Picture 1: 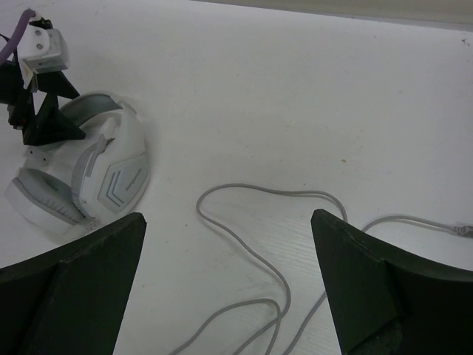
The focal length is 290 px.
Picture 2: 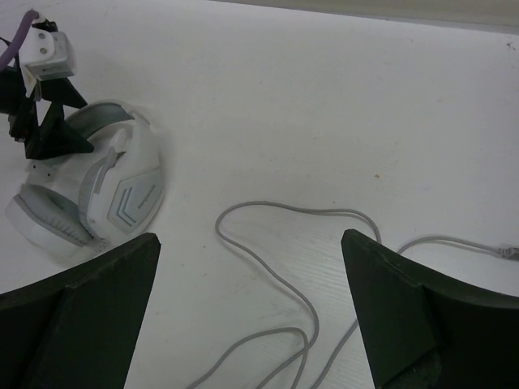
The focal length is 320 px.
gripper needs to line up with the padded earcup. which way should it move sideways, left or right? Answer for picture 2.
left
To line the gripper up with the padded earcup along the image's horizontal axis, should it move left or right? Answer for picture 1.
left
